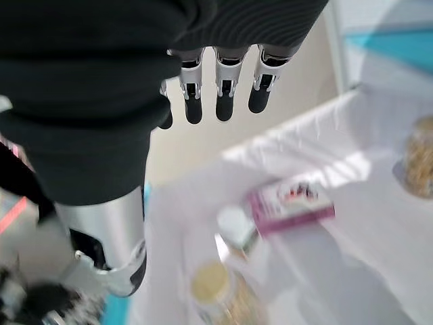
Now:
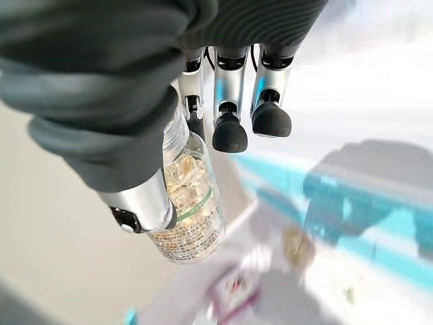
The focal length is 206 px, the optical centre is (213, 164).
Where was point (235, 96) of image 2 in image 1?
moved
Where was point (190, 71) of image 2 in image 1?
on the gripper
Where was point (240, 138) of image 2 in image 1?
moved
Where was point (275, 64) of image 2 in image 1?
on the gripper
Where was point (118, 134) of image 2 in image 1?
on the gripper
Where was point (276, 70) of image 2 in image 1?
on the gripper
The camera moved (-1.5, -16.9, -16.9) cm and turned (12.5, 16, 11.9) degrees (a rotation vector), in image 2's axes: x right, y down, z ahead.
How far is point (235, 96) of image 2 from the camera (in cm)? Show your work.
In image 1: it moved, so can't triangulate
Depth: about 12.3 cm
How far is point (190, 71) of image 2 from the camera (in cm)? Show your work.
In image 1: it moves with the camera, so can't triangulate
Depth: about 11.5 cm
